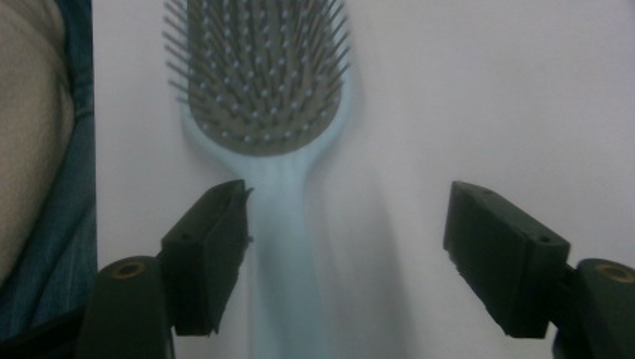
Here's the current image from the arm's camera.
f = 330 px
1. Which of these is closer to the viewer: the hairbrush handle @ (289, 286) or the point at (77, 75)?
the hairbrush handle @ (289, 286)
2. What distance is the point at (140, 99) from the camera at?
15 centimeters
3. Which is closer to where the photo was taken from, the point at (204, 290) or the point at (357, 66)?
the point at (204, 290)
4. The point at (166, 201) — depth?
14 centimeters
5. i need the depth for the point at (315, 129)
14 centimeters
